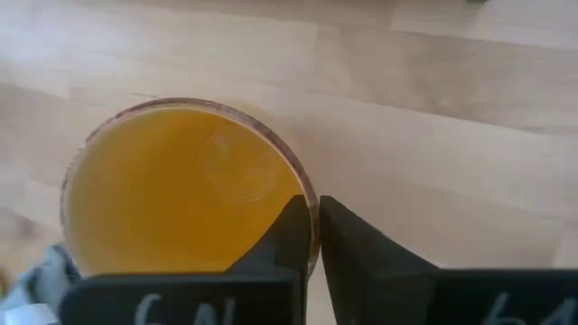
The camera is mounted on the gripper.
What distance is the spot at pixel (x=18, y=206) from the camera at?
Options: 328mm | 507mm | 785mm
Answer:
328mm
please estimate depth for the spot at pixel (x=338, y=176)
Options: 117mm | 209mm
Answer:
209mm
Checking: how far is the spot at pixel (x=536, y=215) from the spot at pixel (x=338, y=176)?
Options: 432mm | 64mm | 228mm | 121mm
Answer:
121mm
